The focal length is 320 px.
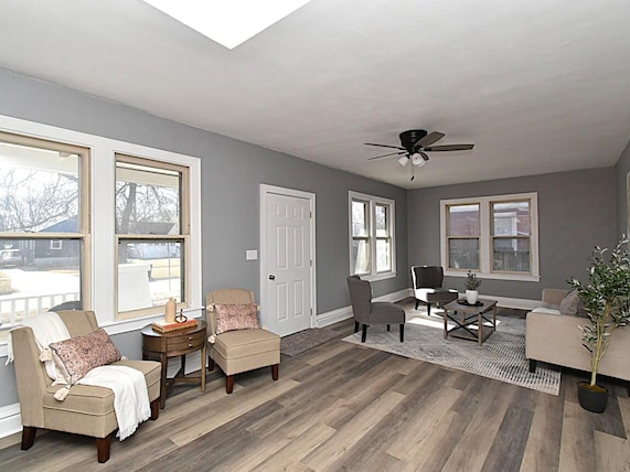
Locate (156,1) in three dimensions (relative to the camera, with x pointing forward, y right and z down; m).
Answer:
(1.35, -0.67, -0.98)

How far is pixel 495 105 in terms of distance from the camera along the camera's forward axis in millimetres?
3005

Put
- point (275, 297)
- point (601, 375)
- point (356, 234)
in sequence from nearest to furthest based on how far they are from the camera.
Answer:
point (601, 375), point (275, 297), point (356, 234)

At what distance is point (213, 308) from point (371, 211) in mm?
4029

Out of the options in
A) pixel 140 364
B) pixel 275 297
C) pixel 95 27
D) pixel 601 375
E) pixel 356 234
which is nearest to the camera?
pixel 95 27

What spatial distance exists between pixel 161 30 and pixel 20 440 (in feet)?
9.66

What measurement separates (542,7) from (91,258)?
363cm

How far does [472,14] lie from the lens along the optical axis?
5.83 ft

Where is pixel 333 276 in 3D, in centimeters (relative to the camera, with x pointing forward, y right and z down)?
(552, 32, 69)

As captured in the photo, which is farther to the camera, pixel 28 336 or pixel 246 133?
pixel 246 133

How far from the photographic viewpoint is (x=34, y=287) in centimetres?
258

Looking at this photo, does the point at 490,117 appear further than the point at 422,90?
Yes

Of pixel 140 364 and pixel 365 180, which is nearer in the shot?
pixel 140 364

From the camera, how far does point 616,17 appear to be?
1.80 meters

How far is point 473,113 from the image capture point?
10.4 feet

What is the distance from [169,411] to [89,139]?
2.40 m

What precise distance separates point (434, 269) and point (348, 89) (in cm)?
472

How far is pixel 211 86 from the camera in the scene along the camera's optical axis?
2651mm

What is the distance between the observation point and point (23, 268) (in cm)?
253

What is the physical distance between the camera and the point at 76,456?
83.5 inches

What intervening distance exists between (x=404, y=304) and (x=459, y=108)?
181 inches

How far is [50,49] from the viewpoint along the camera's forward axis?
212 cm

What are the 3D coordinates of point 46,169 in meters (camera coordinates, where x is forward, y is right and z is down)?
(2.66, -2.20, -0.55)
